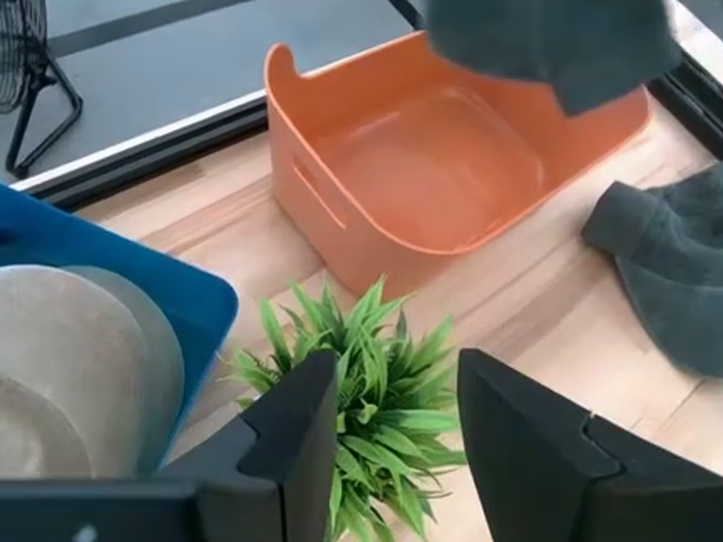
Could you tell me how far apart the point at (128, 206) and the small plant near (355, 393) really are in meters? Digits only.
0.256
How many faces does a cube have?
A cube has six faces.
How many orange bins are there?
There is one orange bin.
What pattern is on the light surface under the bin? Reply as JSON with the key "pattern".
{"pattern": "wood grain"}
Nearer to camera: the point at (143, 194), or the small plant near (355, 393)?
small plant near (355, 393)
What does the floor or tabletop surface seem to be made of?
It seems to be made of wood or a wood-look material.
